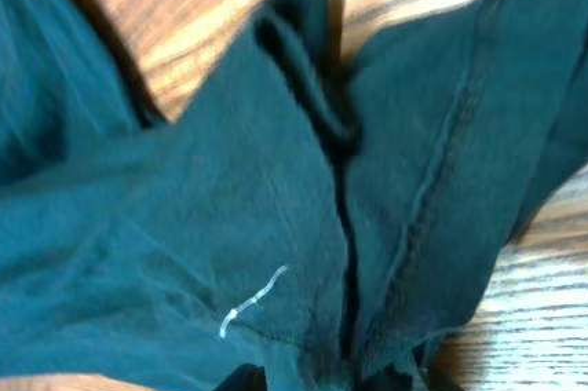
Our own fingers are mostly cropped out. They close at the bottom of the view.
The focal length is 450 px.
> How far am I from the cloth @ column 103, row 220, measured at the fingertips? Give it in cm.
14.8
